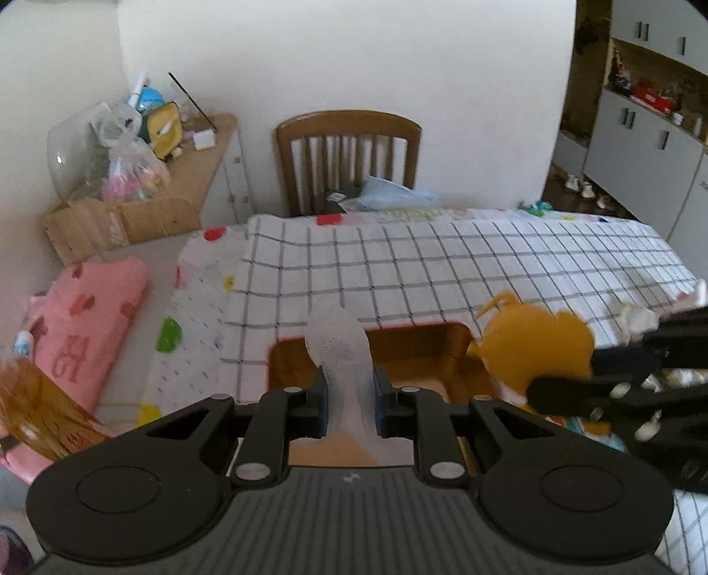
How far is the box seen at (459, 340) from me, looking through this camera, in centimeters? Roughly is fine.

30 centimeters.

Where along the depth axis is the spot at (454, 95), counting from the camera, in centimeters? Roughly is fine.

97 centimeters.

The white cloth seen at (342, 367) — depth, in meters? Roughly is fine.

0.14 meters.

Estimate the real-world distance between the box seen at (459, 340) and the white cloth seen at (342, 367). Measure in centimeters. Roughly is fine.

20 centimeters.

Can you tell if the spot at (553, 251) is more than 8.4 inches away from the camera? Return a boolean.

True

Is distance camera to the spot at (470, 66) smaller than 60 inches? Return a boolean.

True

